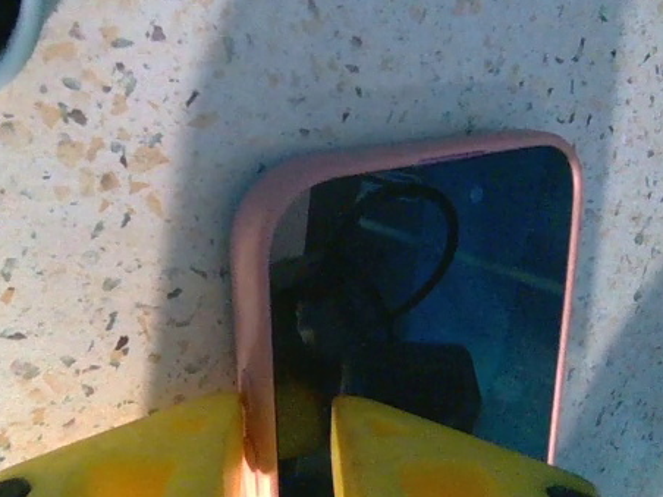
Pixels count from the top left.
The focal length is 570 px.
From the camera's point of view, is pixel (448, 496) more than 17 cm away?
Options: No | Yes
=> No
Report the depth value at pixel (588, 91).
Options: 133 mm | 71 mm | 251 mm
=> 133 mm
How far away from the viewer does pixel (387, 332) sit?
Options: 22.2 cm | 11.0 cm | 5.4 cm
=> 11.0 cm
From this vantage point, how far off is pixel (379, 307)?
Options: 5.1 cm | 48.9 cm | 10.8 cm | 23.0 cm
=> 10.8 cm
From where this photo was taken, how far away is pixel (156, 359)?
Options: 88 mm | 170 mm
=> 88 mm
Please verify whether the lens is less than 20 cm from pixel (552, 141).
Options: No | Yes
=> Yes
